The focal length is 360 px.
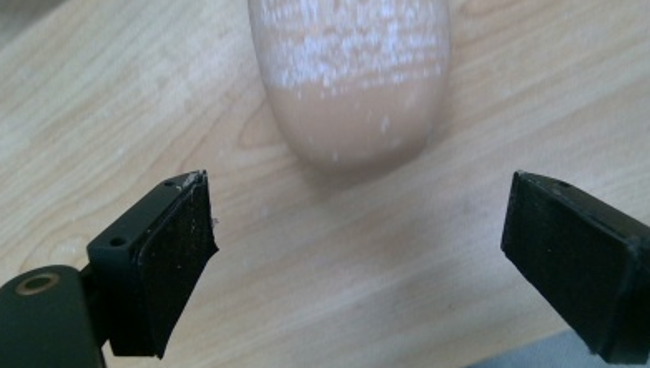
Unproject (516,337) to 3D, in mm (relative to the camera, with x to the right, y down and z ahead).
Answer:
(78, 63, 148)

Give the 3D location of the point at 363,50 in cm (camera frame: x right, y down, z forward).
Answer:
(1.0, -3.6, 9.9)

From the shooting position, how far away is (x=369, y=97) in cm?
10.2

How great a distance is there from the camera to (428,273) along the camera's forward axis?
0.144m

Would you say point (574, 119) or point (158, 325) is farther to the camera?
point (574, 119)

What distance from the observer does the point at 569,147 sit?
5.00 inches

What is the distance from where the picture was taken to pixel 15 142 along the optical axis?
146 mm

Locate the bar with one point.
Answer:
(351,69)

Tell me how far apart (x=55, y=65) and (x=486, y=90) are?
0.161 m

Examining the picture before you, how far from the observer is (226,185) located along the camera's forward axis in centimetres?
14.2

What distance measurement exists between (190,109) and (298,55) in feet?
0.182

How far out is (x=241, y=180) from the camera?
14.1 cm

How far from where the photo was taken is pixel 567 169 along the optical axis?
129 mm

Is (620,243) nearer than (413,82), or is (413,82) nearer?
(620,243)

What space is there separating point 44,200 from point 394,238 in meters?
0.149

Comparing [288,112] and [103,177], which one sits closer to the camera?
[288,112]

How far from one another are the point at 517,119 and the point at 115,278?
0.129 metres

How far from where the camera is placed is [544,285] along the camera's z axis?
0.085 m
